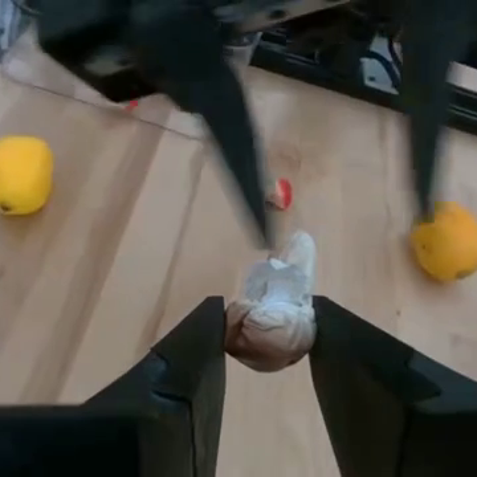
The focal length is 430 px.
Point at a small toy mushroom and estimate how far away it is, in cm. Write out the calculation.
Pixel: (272, 316)
Opposite edges: (233, 301), (312, 301)
Size in pixels = 312 - 233 = 79 px
Physical size ≈ 1.8 cm
Distance from the camera = focal length · physical size / size in pixels = 430 · 1.8 / 79 = 9.8 cm
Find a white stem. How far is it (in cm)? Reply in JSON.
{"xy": [289, 270], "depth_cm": 10.4}
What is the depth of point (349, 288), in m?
0.366
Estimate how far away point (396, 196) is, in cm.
45.0
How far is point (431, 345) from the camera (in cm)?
35.0
